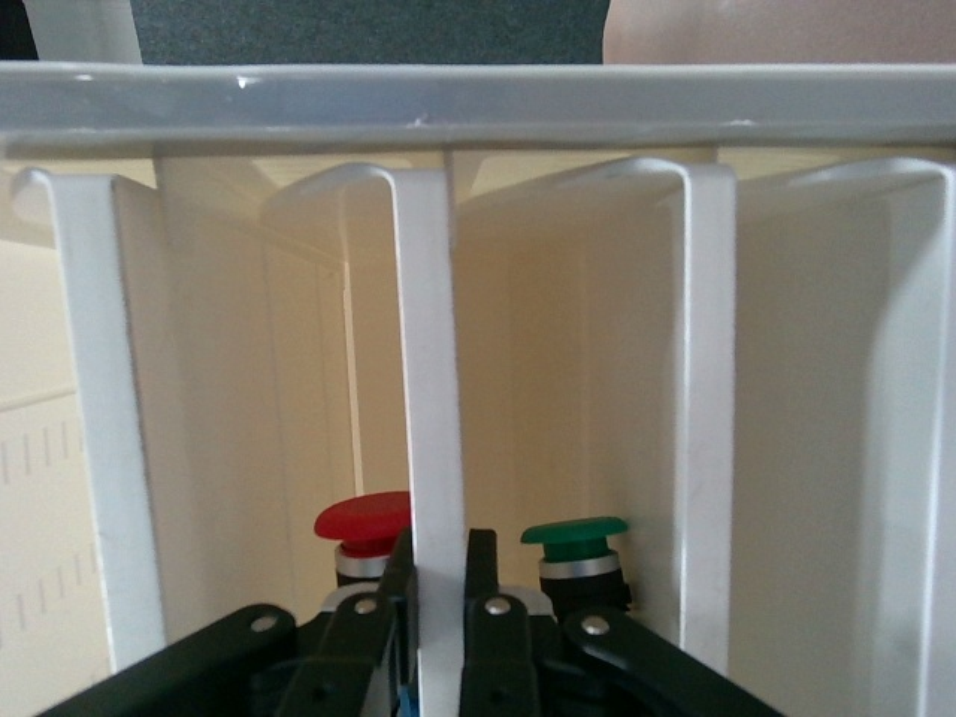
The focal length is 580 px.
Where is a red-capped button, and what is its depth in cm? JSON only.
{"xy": [369, 522], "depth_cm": 17.1}
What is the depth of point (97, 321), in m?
0.117
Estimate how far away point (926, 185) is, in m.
0.145
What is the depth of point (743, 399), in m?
0.238
